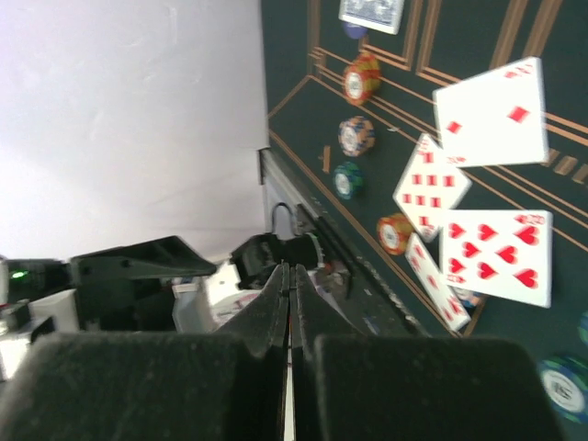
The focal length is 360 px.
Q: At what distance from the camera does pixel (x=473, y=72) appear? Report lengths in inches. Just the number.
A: 10.0
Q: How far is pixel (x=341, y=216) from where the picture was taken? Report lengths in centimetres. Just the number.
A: 52.3
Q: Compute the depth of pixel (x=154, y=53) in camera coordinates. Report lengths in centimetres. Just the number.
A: 61.8
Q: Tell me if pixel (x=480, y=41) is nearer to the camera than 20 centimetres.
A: no
